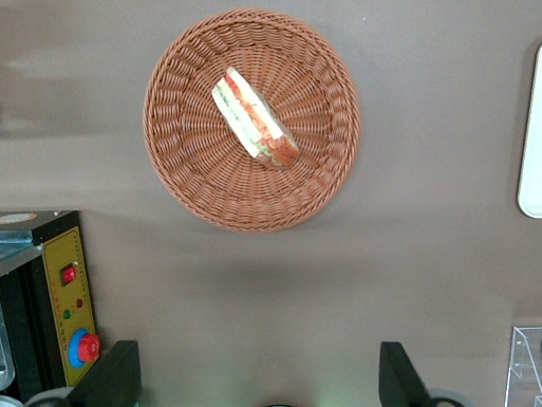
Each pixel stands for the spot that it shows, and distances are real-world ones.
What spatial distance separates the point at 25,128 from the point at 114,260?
0.237 metres

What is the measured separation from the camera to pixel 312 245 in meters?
0.643

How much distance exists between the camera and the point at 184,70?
0.572 m

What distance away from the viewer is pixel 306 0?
56.7 centimetres

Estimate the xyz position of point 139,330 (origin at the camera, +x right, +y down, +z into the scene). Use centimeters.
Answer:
(-22.1, 21.5, 69.8)

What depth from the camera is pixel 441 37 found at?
1.848 feet

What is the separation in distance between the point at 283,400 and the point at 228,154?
0.437 metres

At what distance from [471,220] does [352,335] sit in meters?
0.268

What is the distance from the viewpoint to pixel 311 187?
1.939ft

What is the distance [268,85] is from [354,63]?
12.5 cm

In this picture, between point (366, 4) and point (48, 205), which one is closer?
point (366, 4)

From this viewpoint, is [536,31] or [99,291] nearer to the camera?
[536,31]

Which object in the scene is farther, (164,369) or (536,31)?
(164,369)

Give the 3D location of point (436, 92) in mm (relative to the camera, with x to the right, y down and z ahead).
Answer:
(238, -159, 579)

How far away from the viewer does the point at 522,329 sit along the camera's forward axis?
647 millimetres

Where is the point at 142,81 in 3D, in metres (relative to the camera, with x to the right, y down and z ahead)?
(-0.185, -0.175, 0.608)

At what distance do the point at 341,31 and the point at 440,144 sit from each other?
0.707ft

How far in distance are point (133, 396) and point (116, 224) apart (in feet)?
1.803

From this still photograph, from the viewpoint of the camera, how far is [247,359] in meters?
0.696

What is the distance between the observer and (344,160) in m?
0.557

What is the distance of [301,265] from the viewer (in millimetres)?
651
